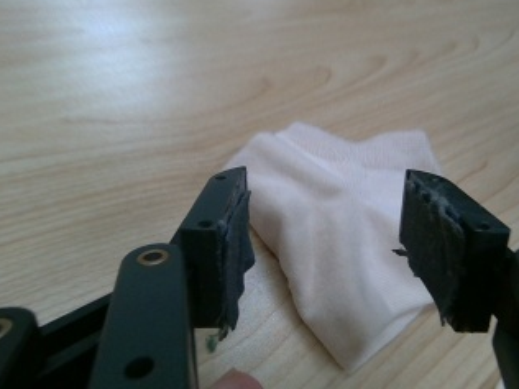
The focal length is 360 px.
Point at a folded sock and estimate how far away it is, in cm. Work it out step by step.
Location: (337, 173)
Edge pixels: (309, 125), (412, 319)
Span in pixels = sqrt((412 - 309)^2 + (319 - 125)^2) = 220 px
Physical span ≈ 9.8 cm
Distance = focal length * physical span / span in pixels = 360 * 9.8 / 220 = 16.0 cm
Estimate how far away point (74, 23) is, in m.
0.174
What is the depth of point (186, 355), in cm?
4.9
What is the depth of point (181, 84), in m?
0.170
